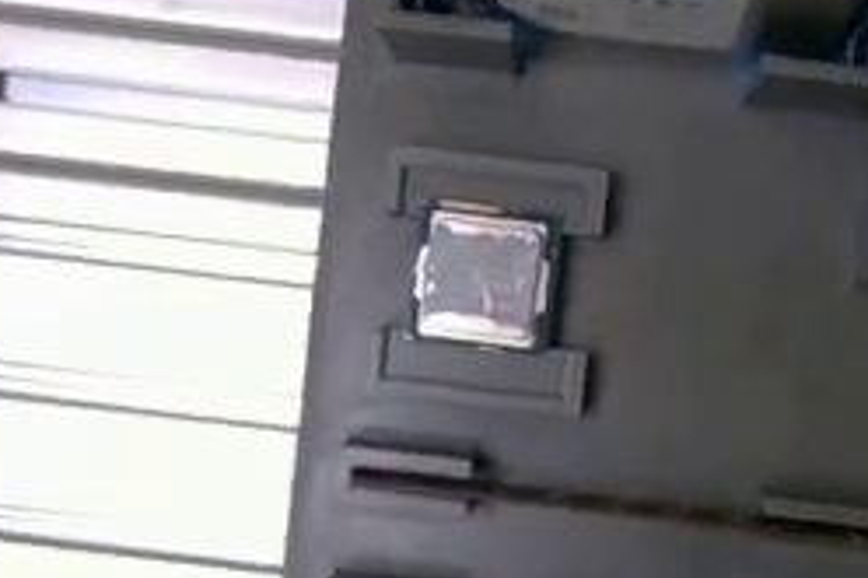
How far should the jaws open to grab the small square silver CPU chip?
Width-wise, the small square silver CPU chip comes in at 3.4 cm.
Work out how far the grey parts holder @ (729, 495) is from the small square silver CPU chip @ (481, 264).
The Euclidean distance from the grey parts holder @ (729, 495) to the small square silver CPU chip @ (481, 264) measures 8.9 cm.
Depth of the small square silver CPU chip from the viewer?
From the lens, the small square silver CPU chip is about 35.3 cm away.
